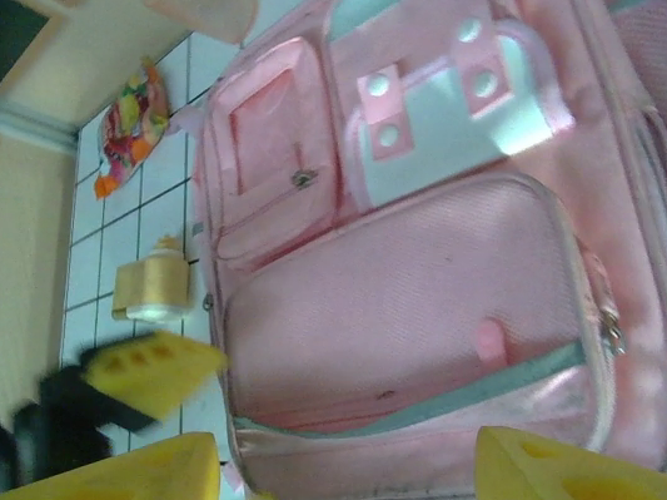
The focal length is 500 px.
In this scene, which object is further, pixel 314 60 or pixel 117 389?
pixel 314 60

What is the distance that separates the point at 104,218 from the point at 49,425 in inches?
20.28

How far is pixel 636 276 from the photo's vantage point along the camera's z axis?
198 mm

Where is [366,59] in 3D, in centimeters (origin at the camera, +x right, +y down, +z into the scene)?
(2.0, -11.7, 30.9)

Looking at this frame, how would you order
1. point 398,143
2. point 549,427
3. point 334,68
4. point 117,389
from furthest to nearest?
point 334,68 → point 398,143 → point 117,389 → point 549,427

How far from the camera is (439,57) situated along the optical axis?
10.81 inches

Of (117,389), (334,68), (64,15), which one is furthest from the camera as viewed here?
(64,15)

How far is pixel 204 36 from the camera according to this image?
0.60m

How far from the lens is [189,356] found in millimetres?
245

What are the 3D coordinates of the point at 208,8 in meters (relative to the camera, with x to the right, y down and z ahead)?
(-0.125, -0.241, 0.502)

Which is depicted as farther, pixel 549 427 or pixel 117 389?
pixel 117 389

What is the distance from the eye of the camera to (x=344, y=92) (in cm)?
31.6

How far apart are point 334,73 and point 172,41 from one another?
419 mm

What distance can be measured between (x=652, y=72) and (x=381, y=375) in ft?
0.62

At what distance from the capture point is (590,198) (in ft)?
0.71

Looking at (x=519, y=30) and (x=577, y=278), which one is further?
(x=519, y=30)

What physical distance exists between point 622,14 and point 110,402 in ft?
1.02

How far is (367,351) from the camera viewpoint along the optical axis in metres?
0.25

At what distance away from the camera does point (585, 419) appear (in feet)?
0.58

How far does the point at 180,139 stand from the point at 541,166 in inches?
18.15

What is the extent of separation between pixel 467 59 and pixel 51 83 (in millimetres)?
712

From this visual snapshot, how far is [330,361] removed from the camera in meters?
0.27

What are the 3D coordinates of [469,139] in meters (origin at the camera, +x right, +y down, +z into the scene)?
(0.069, -0.056, 0.253)
